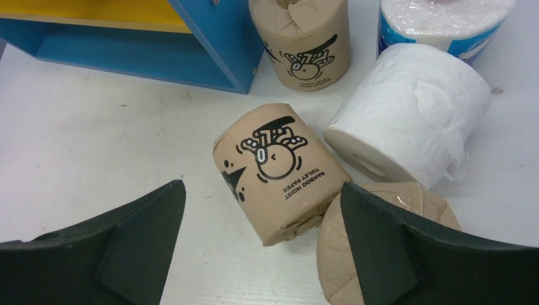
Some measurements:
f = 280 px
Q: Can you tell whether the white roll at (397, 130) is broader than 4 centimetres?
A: Yes
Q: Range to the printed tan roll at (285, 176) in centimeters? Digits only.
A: 24.1
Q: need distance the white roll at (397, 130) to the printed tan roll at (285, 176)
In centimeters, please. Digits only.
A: 9.8
